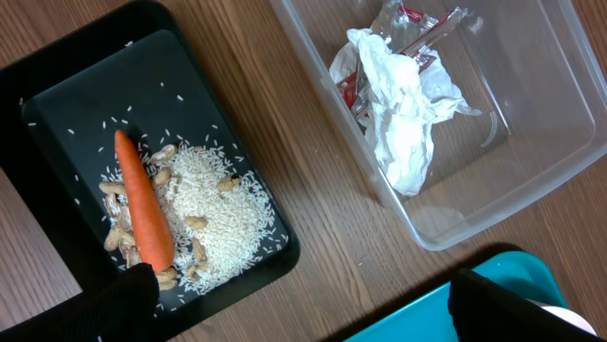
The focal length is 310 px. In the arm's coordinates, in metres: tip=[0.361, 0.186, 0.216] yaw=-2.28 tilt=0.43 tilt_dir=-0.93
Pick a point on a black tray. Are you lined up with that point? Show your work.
Black tray: at (96, 74)
Where the gripper would land: (280, 196)
Offset right in the image ~ -0.178 m
Offset up in the image ~ 0.117 m
Image right, in the arm's axes = (cos(yaw), sin(yaw)) = (cos(-2.28), sin(-2.28)) = (-0.651, -0.759)
Image up, in the arm's axes = (-sin(yaw), cos(yaw)) = (0.759, -0.651)
Move = offset right * image right + offset up * image up = -0.178 * (-0.651, -0.759) + 0.117 * (0.759, -0.651) = (0.205, 0.059) m
Goal = tip + move = (0.361, 0.186) + (0.205, 0.059) = (0.566, 0.245) m
Length of the move = sqrt(0.205**2 + 0.059**2) = 0.213 m
Lined up (within 0.02 m)? 0.213 >= 0.02, so no
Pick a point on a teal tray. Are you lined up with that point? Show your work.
Teal tray: at (420, 322)
Where the gripper would land: (280, 196)
Offset right in the image ~ 0.151 m
Offset up in the image ~ -0.136 m
Image right, in the arm's axes = (cos(yaw), sin(yaw)) = (cos(-2.28), sin(-2.28)) = (-0.651, -0.759)
Image up, in the arm's axes = (-sin(yaw), cos(yaw)) = (0.759, -0.651)
Move = offset right * image right + offset up * image up = 0.151 * (-0.651, -0.759) + (-0.136) * (0.759, -0.651) = (-0.202, -0.026) m
Goal = tip + move = (0.361, 0.186) + (-0.202, -0.026) = (0.159, 0.160) m
Length of the move = sqrt((-0.202)**2 + (-0.026)**2) = 0.204 m
Lined up (within 0.02 m)? 0.204 >= 0.02, so no
